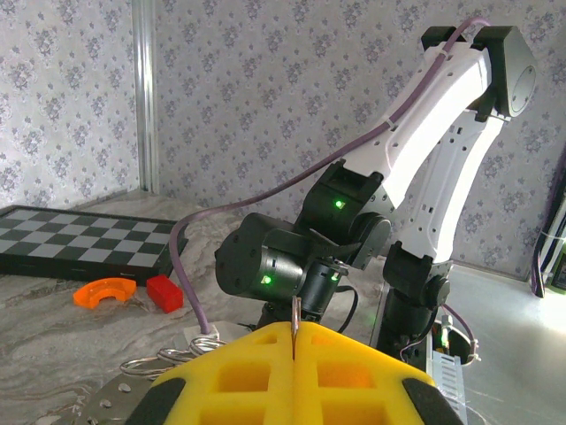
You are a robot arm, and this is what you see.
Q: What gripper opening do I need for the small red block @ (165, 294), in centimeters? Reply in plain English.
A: The span of the small red block @ (165, 294) from edge to edge is 4.0 cm.
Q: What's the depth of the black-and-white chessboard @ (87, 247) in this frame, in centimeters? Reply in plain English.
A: The black-and-white chessboard @ (87, 247) is at a depth of 59.2 cm.
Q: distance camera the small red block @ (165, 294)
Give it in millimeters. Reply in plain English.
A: The small red block @ (165, 294) sits 524 mm from the camera.
